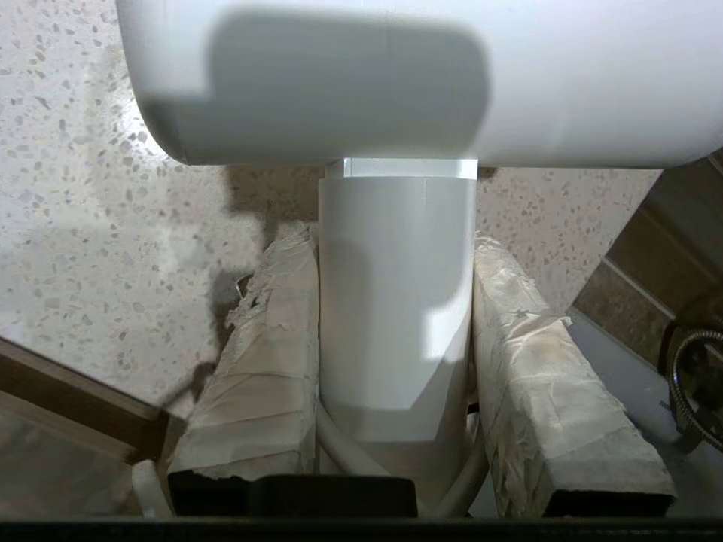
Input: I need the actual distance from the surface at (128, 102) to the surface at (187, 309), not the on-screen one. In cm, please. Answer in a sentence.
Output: The estimated distance from the surface at (187, 309) to the surface at (128, 102) is 9.5 cm.
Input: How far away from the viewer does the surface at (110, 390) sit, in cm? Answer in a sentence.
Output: The range from the camera to the surface at (110, 390) is 22.8 cm.
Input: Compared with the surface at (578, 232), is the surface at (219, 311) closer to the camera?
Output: yes
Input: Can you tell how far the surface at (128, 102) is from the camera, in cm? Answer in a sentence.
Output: In this image, the depth of the surface at (128, 102) is roughly 20.7 cm.
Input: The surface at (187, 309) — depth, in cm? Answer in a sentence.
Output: The surface at (187, 309) has a depth from the camera of 23.0 cm.
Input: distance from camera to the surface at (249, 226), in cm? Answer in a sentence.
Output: From the viewpoint of this photo, the surface at (249, 226) is 23.0 cm away.
